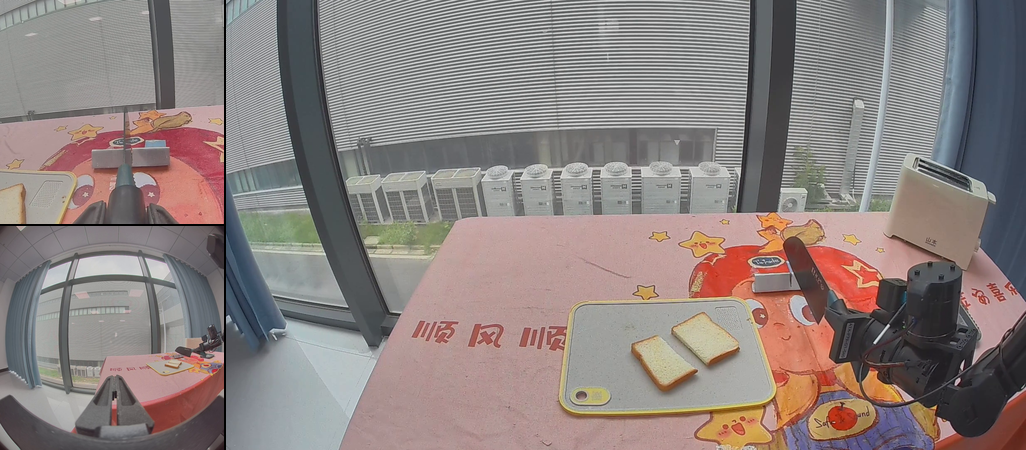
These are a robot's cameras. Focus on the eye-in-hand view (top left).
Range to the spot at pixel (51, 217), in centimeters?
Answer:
About 16.2 centimeters.
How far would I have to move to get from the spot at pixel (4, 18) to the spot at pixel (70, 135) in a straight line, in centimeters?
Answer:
I get 104.9 centimeters.
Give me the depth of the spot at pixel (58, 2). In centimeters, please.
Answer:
Close to 83.1 centimeters.
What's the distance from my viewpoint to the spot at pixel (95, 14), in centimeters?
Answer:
The camera is 82.8 centimeters from the spot at pixel (95, 14).
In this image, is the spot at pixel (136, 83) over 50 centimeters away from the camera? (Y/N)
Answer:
Y
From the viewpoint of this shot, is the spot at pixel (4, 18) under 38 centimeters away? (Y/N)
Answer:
N
